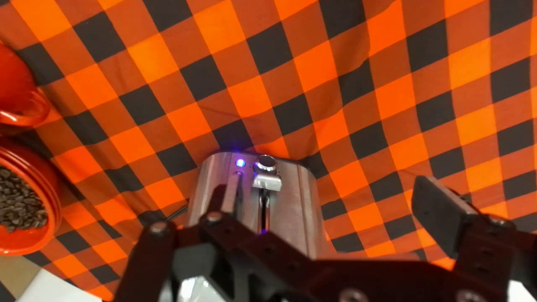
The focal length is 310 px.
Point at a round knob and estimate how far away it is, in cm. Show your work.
Pixel: (265, 162)
Edge pixels: (254, 162), (276, 165)
Size in pixels = sqrt((276 - 254)^2 + (165 - 162)^2) = 22 px
Physical size: about 2.3 cm
Distance from the camera = focal length * physical size / size in pixels = 310 * 2.3 / 22 = 32.4 cm
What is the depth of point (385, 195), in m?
0.420
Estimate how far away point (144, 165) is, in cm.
39.1
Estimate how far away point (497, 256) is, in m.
0.090
